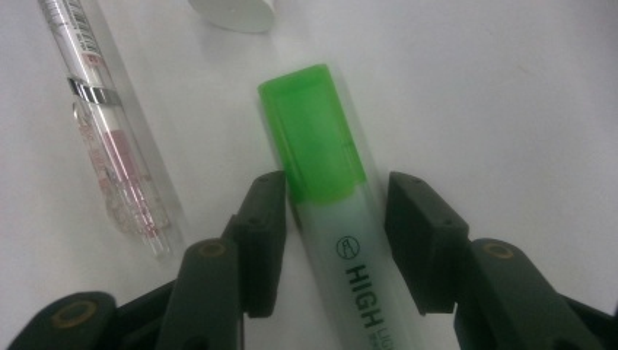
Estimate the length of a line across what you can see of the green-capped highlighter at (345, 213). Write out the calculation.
Actual span ≈ 2.4 cm
Edges: (302, 229), (372, 204)
Apparent span = sqrt((372 - 302)^2 + (229 - 204)^2) = 74 px
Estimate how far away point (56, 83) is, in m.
0.108
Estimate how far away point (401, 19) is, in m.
0.109
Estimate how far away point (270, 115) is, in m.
0.098
